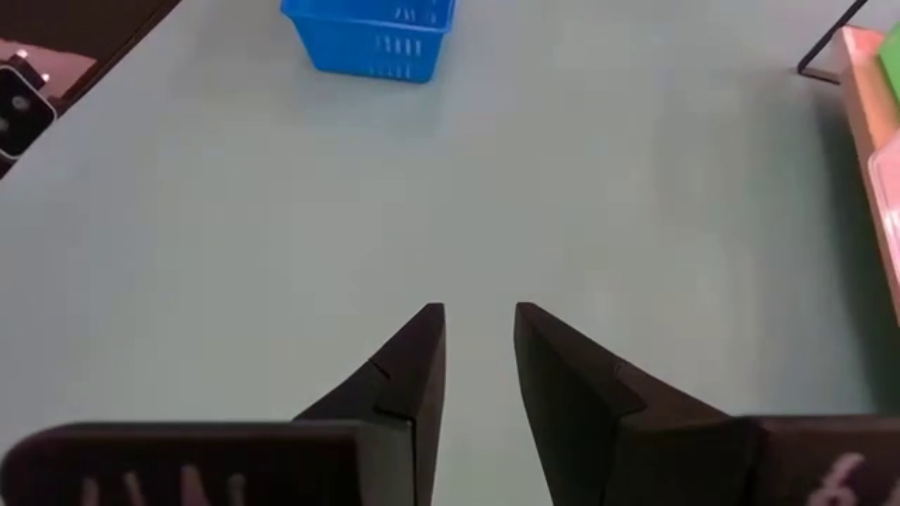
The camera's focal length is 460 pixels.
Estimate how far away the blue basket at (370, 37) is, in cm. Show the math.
Real size ≈ 9.6 cm
Opposite edges: (303, 41), (440, 41)
Size in pixels = 440 - 303 = 137 px
Distance from the camera = focal length · real size / size in pixels = 460 · 9.6 / 137 = 32.2 cm
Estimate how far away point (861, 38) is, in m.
0.35
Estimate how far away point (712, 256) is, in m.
0.29
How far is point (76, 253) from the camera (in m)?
0.26
